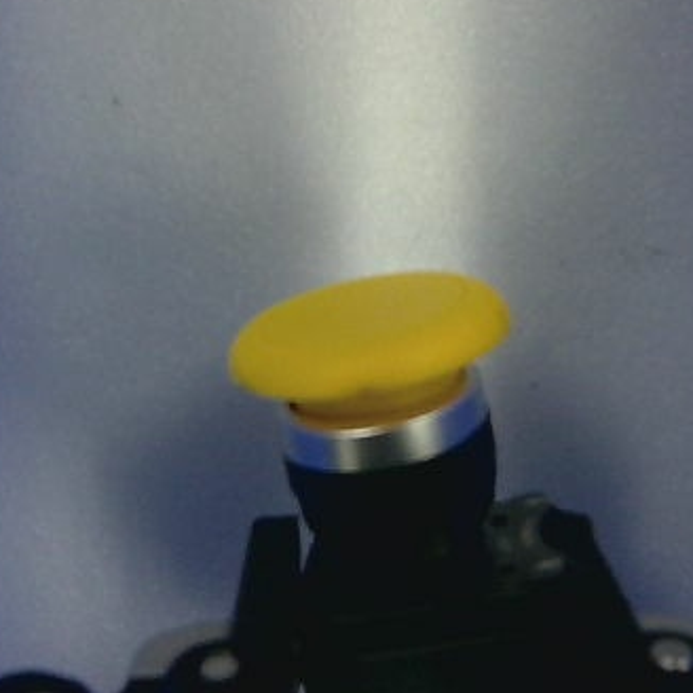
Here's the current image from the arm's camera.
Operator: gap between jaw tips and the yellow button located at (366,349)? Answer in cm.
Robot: 4.5 cm from the fingertips.
